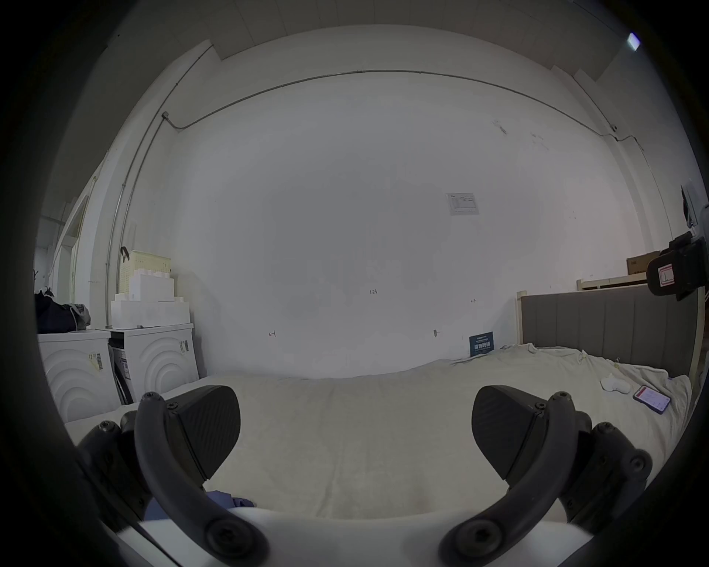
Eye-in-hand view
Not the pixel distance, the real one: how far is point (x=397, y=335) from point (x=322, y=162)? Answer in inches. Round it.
About 49in
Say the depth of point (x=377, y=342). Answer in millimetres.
About 1159mm
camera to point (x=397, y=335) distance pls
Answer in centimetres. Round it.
About 116cm
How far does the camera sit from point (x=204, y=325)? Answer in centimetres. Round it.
About 125cm
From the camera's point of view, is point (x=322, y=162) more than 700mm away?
Yes
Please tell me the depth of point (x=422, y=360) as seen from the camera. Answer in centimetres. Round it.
About 113cm
